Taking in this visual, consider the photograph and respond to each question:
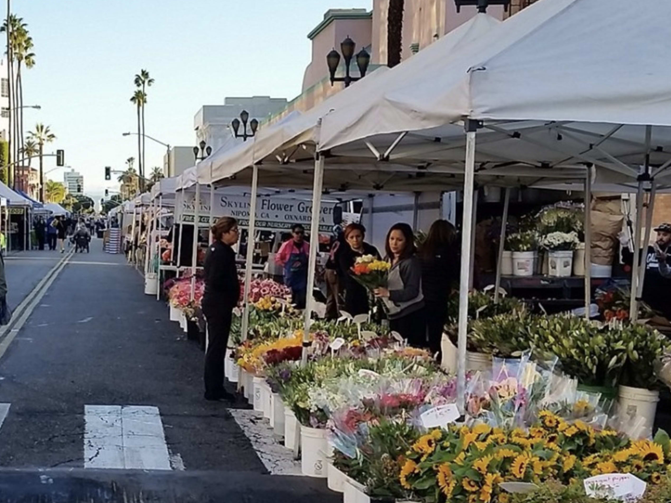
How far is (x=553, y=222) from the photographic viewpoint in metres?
12.5

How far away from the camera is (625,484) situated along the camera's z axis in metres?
3.83

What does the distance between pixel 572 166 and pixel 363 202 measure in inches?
433

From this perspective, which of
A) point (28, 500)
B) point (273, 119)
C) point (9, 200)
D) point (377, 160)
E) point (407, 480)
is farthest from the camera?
point (9, 200)

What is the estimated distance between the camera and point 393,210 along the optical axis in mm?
19189

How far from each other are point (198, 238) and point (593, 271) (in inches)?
388

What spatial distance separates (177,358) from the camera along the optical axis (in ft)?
43.3

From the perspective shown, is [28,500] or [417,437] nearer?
[417,437]

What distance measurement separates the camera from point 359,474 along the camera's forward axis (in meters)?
5.23

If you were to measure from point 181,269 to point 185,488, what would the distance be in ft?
43.2

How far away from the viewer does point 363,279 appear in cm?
979

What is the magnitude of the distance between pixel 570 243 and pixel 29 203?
1428 inches

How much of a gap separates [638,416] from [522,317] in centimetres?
245

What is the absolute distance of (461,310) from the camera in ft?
18.1

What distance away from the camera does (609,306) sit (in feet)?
31.1

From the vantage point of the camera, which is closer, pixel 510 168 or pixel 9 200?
pixel 510 168

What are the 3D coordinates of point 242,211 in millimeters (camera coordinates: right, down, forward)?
(-1457, -620, 15714)

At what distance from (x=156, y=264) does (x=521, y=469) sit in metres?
20.4

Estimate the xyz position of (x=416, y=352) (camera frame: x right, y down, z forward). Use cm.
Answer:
(61, 77, 760)

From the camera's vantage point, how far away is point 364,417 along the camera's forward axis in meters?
5.57

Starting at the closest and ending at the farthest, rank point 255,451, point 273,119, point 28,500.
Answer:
point 28,500 < point 255,451 < point 273,119

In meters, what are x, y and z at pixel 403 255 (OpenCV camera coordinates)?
(0.62, 0.04, 9.24)
